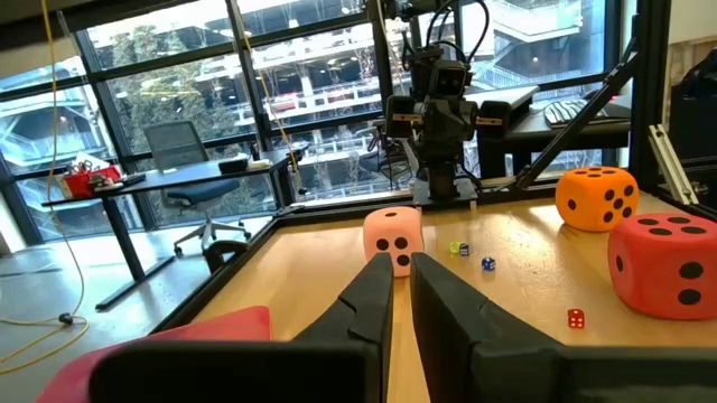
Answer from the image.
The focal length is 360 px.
Reading this image like a line of Arabic text, which would you reach first, the pale pink die seen at (392, 224) or the red die seen at (663, 244)? Answer: The red die.
Which side of the red die seen at (663, 244), right or left in the image, would need padding to protect it from a sideways knock against the pale pink die seen at (392, 224)? Answer: Left.
